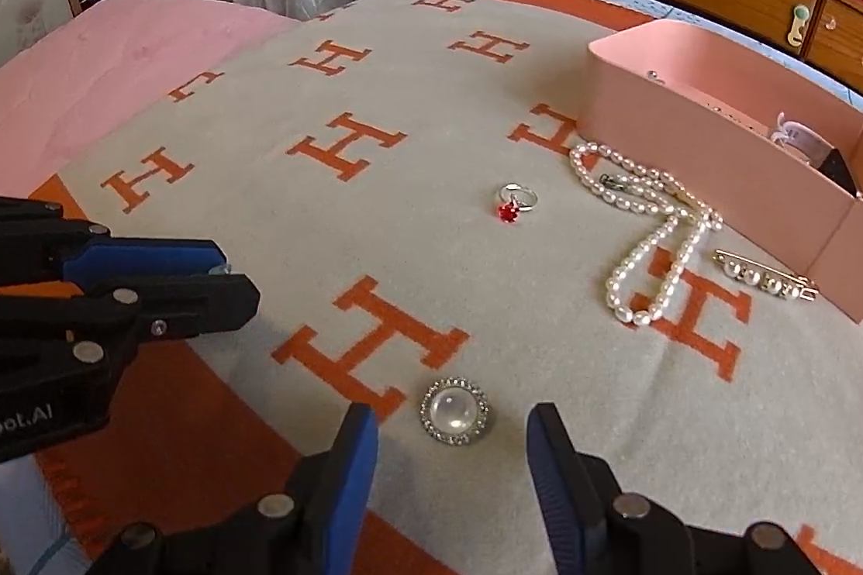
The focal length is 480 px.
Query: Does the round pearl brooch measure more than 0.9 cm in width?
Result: Yep
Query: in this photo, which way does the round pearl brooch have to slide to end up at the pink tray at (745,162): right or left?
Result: right
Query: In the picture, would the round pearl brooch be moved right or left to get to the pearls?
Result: right
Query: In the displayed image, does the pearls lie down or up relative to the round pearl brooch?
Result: up
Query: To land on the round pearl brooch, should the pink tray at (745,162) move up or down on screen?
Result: down
